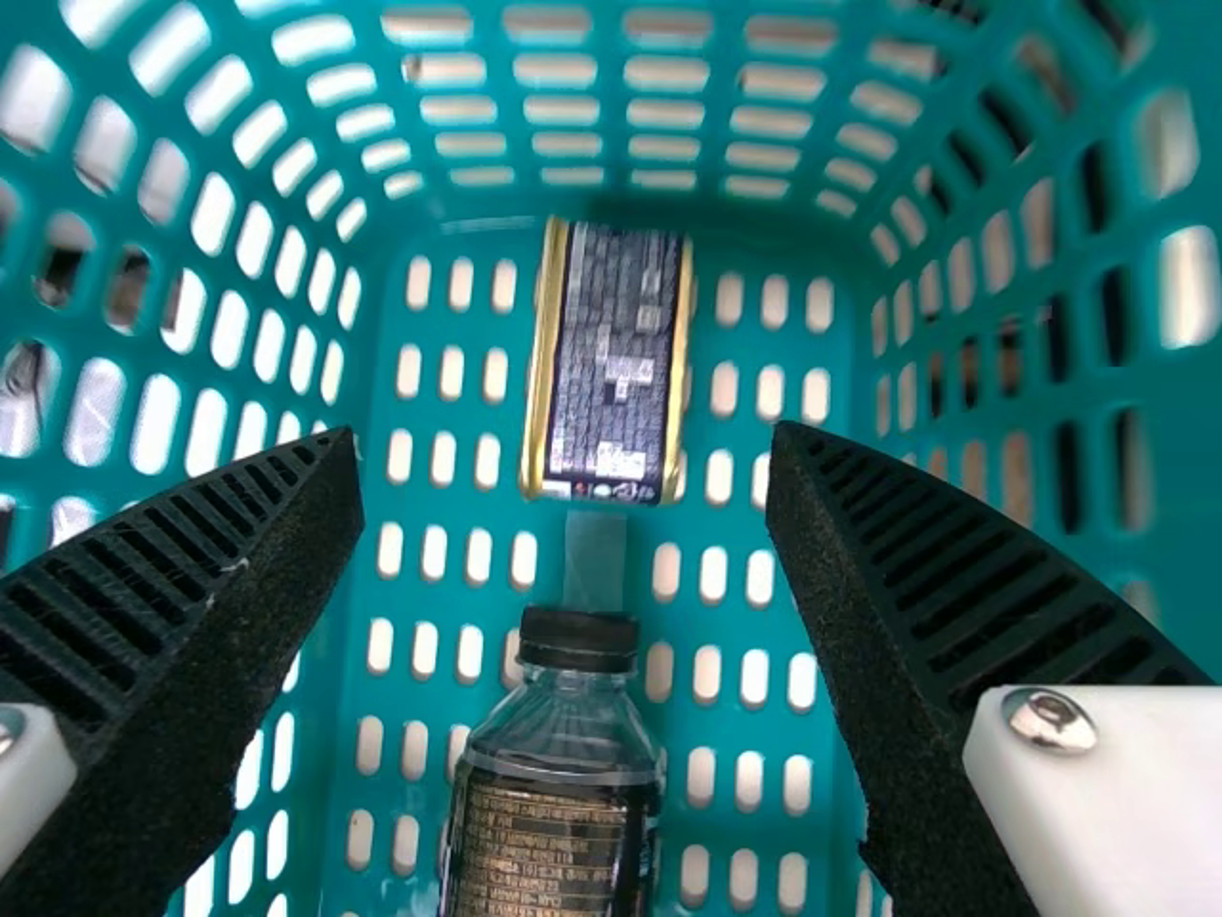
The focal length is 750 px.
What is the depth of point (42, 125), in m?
0.160
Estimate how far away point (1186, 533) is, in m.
0.139
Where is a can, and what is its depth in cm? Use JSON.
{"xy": [611, 365], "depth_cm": 24.5}
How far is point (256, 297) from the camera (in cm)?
23.2
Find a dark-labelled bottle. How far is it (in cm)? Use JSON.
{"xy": [550, 812], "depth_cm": 21.2}
